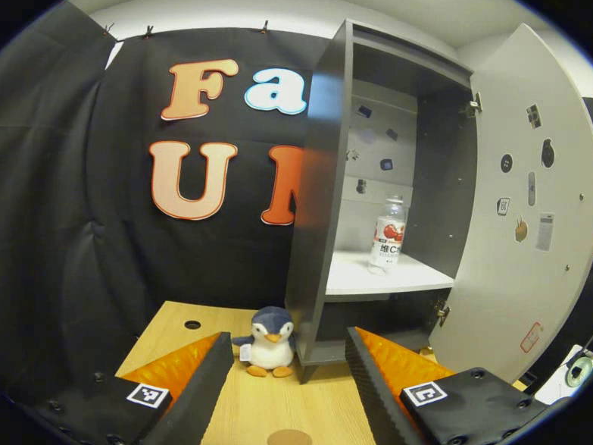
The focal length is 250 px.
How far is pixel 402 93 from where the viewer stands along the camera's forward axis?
2.224ft

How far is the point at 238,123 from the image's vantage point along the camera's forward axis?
0.792 m

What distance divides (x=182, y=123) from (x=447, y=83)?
0.884 meters

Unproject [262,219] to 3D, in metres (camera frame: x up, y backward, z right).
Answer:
(0.012, -0.846, -0.120)

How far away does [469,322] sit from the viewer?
0.399 meters

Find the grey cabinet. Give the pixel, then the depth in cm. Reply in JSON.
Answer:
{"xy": [317, 206], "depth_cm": 48.8}

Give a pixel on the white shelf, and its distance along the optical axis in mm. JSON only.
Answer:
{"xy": [357, 278], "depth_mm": 488}

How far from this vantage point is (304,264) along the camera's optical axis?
1.854 ft

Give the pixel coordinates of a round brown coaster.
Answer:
(289, 441)

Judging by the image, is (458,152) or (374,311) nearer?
(458,152)

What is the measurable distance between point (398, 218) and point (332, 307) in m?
0.382

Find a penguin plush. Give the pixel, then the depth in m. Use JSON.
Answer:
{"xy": [269, 343], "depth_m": 0.520}

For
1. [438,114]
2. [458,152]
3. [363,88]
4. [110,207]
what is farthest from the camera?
[110,207]

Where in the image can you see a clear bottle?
[388,235]

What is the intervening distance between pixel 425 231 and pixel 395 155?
0.292 metres

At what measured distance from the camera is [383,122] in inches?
27.34

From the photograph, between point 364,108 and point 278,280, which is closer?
point 364,108

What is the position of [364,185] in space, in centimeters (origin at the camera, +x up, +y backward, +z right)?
(12.7, -70.5, 20.7)

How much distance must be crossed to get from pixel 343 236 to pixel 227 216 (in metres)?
0.407

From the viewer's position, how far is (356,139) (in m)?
0.690

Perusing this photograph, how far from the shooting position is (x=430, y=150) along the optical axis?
64.5cm

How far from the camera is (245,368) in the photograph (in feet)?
1.795
